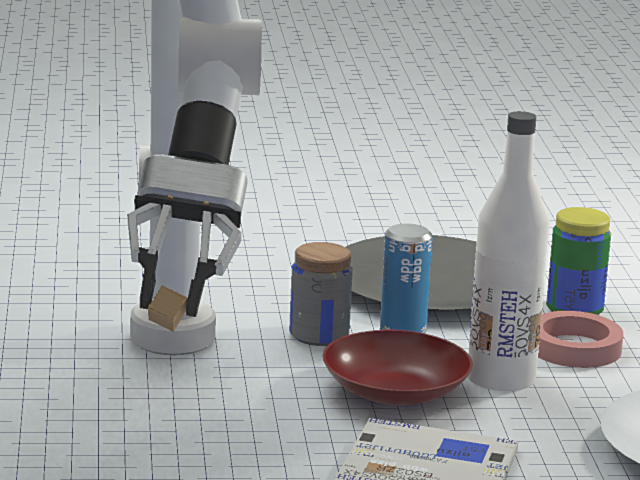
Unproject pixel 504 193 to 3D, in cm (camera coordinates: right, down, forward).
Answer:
(19.5, -4.9, 219.2)

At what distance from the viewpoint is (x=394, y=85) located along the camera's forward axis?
10.939ft

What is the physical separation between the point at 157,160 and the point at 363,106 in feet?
4.287

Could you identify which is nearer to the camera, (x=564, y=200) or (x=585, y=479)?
(x=585, y=479)

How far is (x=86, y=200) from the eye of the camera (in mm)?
2764

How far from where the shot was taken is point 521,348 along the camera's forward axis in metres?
2.237

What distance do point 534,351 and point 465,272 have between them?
1.074 feet

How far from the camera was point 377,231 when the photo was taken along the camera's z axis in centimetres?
270.1

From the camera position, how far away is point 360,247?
2.589 metres

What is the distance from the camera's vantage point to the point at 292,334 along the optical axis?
2353 millimetres

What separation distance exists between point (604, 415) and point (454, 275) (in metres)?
0.446

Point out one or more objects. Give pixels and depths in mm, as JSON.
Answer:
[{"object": "bowl", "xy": [397, 365], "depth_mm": 2286}, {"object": "jar", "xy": [320, 293], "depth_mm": 2316}]

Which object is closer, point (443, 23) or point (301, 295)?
point (301, 295)

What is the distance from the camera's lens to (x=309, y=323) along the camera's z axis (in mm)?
2331

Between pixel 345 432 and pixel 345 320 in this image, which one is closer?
pixel 345 432

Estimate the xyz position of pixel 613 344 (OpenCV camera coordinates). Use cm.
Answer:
(32.9, 11.7, 232.6)

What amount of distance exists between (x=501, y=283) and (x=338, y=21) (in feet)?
5.115

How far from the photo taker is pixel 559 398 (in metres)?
2.240
